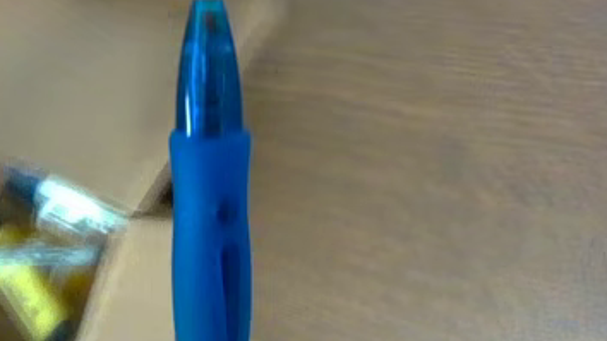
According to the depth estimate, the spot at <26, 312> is 31.5cm from the camera.
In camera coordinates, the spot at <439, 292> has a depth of 29.5cm.
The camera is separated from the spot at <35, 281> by 31.7cm.
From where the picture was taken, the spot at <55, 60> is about 29.4cm away.
